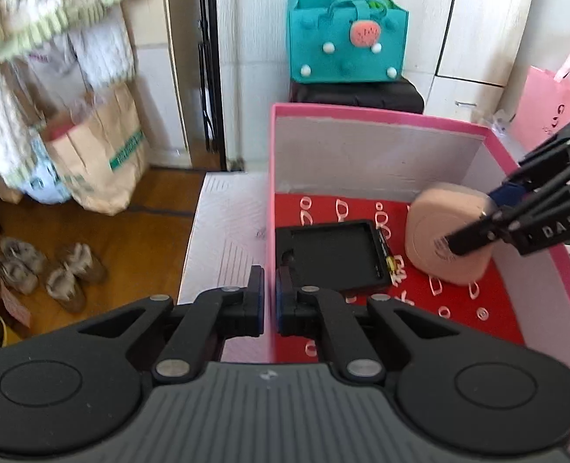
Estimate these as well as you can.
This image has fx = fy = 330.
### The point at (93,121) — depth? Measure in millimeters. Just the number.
746

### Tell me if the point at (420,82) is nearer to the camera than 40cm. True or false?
False.

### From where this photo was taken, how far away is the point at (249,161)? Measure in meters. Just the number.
1.158

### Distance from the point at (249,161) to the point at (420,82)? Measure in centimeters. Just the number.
67.2

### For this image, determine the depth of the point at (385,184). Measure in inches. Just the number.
11.5

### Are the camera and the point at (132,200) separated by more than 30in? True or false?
True.

